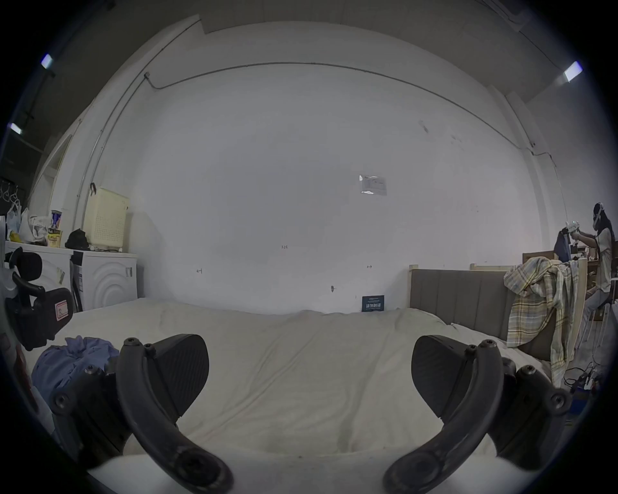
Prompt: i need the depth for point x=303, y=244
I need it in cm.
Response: Roughly 126 cm.

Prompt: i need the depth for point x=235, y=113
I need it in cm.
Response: Roughly 134 cm.

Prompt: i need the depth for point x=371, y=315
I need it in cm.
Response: Roughly 111 cm.

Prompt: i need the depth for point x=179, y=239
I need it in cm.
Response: Roughly 121 cm.

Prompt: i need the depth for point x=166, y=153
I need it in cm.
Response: Roughly 126 cm.

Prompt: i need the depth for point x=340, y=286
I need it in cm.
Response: Roughly 125 cm.

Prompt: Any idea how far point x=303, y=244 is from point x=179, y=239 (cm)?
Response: They're about 99 cm apart.

